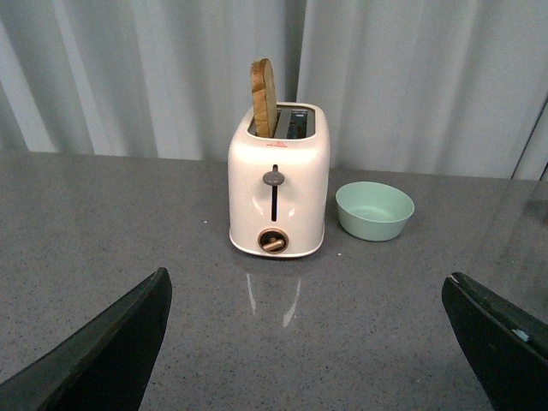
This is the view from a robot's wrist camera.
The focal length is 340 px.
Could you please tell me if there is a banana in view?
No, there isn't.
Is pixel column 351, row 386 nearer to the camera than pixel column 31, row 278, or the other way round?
Pixel column 351, row 386
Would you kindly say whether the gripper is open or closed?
The gripper is open.
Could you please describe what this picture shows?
A cream-colored toaster with a slice of bread sticking out of it stands beside a pale green bowl on a dark gray surface, with a light curtain behind and two dark gripper fingers in the foreground.
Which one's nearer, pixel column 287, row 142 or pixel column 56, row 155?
Pixel column 287, row 142
